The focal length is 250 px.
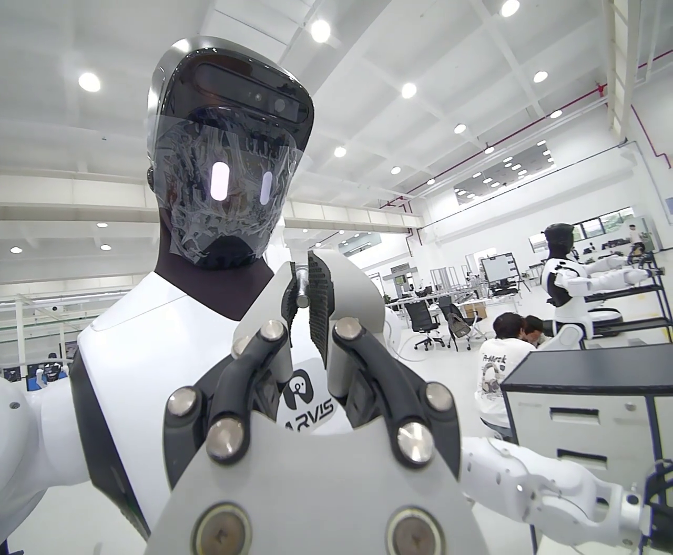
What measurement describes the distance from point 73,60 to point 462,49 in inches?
185.97

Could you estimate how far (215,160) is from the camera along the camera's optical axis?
0.235m

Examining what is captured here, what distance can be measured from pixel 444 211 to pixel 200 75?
6.922 metres

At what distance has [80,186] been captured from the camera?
3.684 meters

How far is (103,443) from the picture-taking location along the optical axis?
18.0 cm

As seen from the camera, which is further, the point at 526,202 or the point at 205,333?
the point at 526,202

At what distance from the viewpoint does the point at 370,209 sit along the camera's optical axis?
255.46 inches

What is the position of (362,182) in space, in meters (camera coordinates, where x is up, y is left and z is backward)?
(1.957, -0.879, -5.895)

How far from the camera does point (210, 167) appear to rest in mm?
236

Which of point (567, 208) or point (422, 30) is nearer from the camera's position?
point (422, 30)

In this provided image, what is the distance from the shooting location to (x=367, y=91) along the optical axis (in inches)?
144.01

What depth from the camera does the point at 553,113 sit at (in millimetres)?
4098

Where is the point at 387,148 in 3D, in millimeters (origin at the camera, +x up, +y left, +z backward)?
(2326, -1252, -4949)

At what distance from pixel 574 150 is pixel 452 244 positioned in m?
2.781

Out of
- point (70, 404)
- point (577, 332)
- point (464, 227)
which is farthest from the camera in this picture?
point (464, 227)

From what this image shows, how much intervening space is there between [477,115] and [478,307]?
356.7cm

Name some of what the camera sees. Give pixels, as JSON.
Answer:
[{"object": "small dark metal pin", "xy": [301, 290]}]

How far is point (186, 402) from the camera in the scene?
67 millimetres
